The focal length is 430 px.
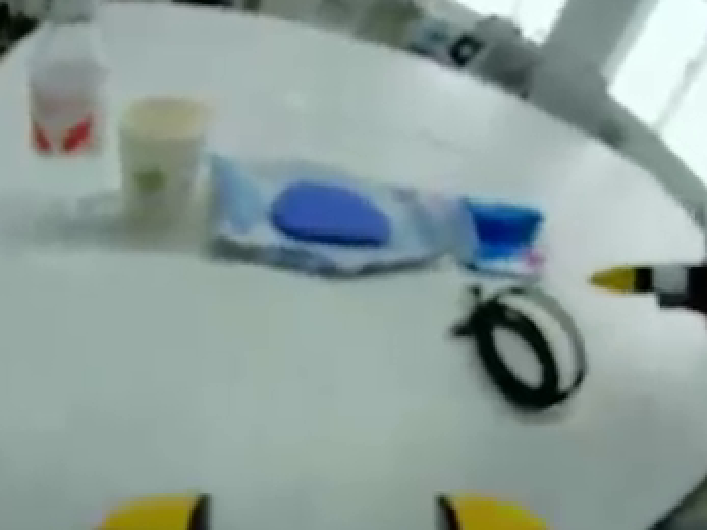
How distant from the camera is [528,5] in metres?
3.01

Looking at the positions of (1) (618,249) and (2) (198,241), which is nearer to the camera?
(2) (198,241)

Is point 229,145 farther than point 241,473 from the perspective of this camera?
Yes

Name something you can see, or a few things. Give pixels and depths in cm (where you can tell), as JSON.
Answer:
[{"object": "black cable coil", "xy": [522, 345]}, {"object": "blue lid", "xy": [324, 219], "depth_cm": 35.5}, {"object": "white table", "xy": [159, 392], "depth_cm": 20.8}, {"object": "paper cup", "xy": [159, 153], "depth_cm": 25.3}, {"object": "blue tissue pack", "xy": [500, 231], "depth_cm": 44.0}, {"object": "red label", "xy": [72, 139], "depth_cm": 22.4}]

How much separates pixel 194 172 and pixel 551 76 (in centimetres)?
155.5

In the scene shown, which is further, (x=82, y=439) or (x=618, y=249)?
(x=618, y=249)

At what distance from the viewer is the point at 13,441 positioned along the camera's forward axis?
0.499 ft

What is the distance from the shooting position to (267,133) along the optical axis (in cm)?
45.8

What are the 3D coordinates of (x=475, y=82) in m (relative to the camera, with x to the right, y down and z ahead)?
(0.367, -0.548, 1.181)

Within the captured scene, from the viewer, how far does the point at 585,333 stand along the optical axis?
416mm

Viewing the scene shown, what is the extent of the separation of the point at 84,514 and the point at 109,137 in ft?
1.11

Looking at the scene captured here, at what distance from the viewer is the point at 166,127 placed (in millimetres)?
268

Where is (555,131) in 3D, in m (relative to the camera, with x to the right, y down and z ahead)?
(0.608, -0.414, 1.170)

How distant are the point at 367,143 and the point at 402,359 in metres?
0.32

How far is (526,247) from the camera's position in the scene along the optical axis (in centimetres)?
46.9

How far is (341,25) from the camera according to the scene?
9.082 ft

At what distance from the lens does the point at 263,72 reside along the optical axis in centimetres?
60.7

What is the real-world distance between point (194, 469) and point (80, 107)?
8.71 inches
